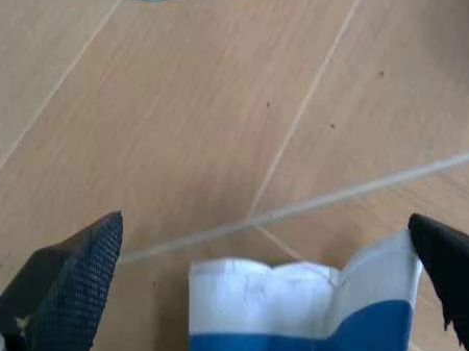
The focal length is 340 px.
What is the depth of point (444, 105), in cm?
18.5
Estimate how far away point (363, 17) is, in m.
0.204
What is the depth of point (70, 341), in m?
0.084
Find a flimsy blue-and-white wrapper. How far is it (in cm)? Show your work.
Position in the image: (299, 344)
Edges: (189, 337), (408, 337)
Size in pixels = 408 - 189 = 219 px
Actual size ≈ 8.7 cm
Depth = focal length · actual size / size in pixels = 340 · 8.7 / 219 = 13.5 cm
